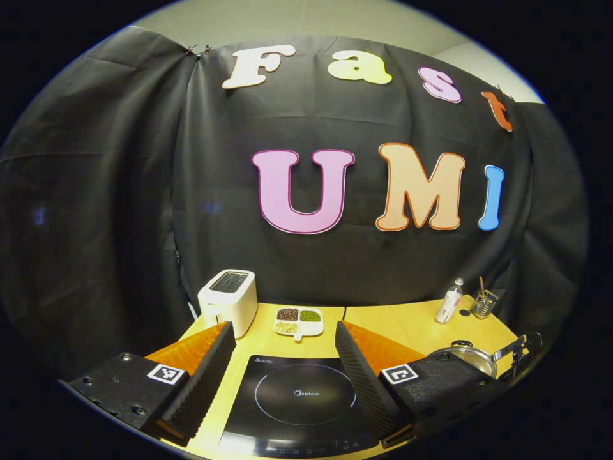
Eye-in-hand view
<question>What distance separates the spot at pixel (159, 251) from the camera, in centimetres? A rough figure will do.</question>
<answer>63 cm</answer>
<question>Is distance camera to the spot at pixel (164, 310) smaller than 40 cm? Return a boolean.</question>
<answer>false</answer>
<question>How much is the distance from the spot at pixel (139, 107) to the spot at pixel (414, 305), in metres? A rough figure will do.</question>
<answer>1.35 m</answer>
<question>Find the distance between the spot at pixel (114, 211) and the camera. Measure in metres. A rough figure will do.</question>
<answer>0.42 m</answer>
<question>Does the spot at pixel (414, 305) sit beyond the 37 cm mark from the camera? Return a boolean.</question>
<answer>true</answer>
